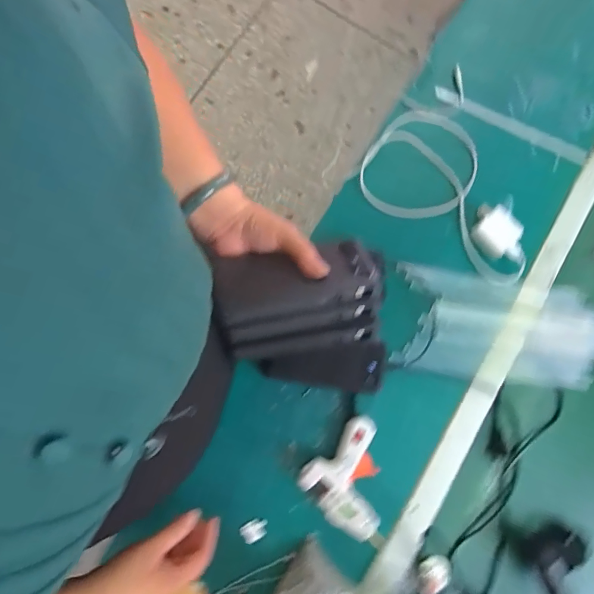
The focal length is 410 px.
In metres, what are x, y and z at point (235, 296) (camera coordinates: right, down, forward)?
(-0.054, -0.001, 0.369)

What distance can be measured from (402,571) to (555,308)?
408 millimetres

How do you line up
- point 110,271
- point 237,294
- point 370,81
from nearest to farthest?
point 110,271, point 237,294, point 370,81

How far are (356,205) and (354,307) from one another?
0.843ft

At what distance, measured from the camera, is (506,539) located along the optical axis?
548 millimetres

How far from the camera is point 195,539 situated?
0.461 m

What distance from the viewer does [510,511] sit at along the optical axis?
1.807 feet

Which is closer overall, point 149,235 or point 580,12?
point 149,235

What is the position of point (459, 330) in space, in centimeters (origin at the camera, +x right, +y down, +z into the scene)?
(22.5, 4.6, 55.5)

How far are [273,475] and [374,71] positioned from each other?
1.362 metres

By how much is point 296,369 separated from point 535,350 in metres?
0.332

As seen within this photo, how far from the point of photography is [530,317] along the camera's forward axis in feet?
1.830

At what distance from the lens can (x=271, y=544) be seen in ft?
1.709

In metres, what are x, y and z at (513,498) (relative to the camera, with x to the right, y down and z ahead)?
(0.298, 0.275, 0.552)

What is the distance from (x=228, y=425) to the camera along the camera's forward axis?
546 millimetres

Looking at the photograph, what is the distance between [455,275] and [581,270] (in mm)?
190

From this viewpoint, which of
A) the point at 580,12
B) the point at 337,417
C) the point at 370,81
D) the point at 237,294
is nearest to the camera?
the point at 237,294

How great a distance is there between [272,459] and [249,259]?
0.285 m

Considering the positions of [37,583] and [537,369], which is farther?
[537,369]

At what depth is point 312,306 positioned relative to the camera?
0.375 m

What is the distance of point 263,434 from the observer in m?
0.544

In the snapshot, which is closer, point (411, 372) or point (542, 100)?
point (411, 372)

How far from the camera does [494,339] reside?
0.553 m
